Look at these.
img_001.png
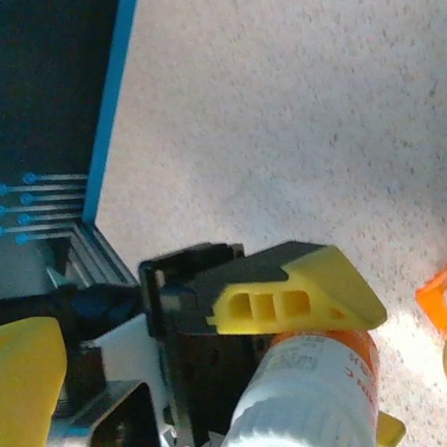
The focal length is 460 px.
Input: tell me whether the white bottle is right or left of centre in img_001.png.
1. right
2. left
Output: 1
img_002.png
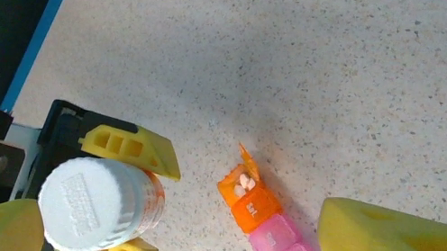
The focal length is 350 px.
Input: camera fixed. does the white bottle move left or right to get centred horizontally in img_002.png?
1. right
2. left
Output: 1
